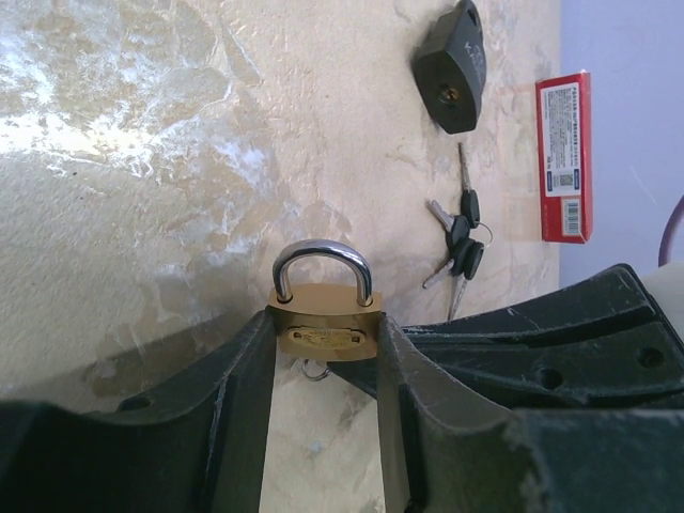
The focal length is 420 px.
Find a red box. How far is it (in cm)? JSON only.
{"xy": [563, 159], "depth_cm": 46.2}
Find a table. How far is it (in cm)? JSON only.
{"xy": [128, 160], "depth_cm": 12.0}
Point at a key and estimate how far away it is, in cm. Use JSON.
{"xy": [460, 244], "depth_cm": 29.2}
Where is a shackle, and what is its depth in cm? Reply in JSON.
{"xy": [321, 250], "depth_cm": 12.0}
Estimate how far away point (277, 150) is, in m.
0.165
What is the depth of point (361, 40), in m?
0.204
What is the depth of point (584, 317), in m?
0.161
